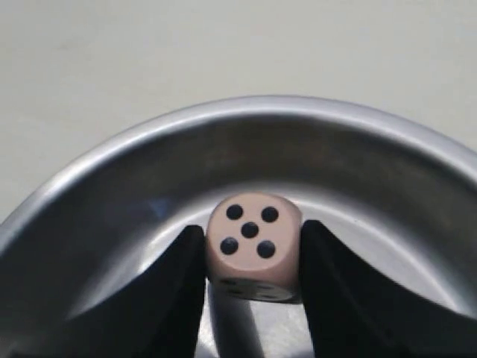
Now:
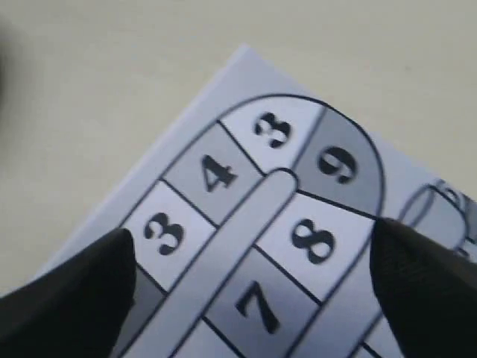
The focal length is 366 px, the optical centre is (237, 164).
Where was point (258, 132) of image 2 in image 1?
out of view
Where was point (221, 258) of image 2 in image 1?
out of view
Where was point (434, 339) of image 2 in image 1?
on the gripper
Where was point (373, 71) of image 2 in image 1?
out of view
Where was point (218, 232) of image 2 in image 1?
out of view
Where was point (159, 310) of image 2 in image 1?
out of view
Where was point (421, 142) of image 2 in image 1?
out of view
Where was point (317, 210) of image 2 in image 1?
out of view
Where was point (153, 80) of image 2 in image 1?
out of view
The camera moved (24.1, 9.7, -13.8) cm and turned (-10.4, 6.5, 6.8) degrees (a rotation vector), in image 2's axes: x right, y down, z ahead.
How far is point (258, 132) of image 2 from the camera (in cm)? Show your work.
In image 1: out of view, so can't triangulate
Depth ≈ 22.5 cm
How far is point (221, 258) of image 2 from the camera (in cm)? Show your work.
In image 1: out of view, so can't triangulate
Depth ≈ 20.5 cm
